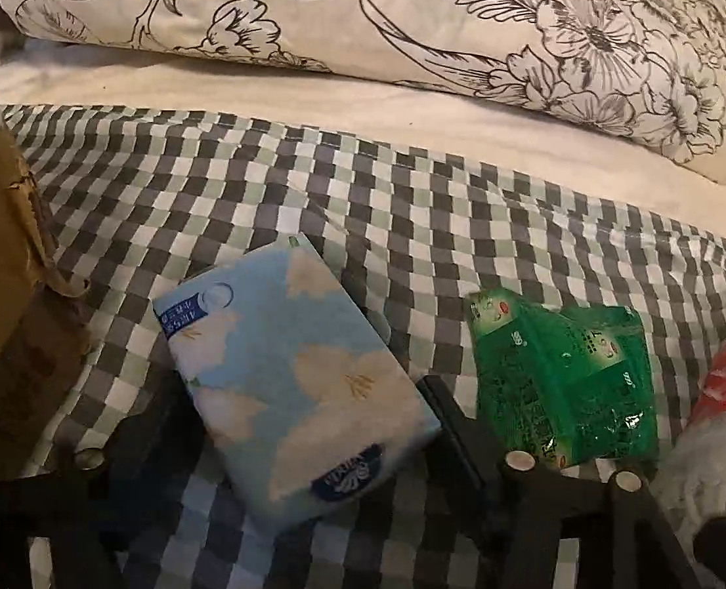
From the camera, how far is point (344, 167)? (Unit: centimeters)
about 18 centimeters

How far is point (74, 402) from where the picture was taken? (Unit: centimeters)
about 10 centimeters

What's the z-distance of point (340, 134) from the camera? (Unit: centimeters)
about 19 centimeters

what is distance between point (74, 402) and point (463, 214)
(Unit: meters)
about 0.17 meters

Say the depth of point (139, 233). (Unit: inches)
about 6 inches

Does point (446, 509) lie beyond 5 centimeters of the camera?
yes

